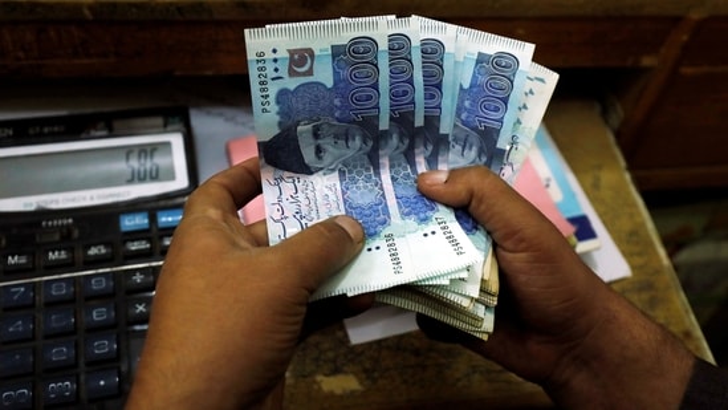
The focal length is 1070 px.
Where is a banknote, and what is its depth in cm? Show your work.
Location: (338, 149)
Endpoints: (283, 27), (397, 284)
Apparent span = √((397 - 283)² + (284 - 27)²) = 281 px
Real span ≈ 15.8 cm
Distance = focal length × real span / apparent span = 1070 × 15.8 / 281 = 60.2 cm
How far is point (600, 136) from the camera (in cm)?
81.9
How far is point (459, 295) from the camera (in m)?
0.58
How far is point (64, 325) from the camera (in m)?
0.63
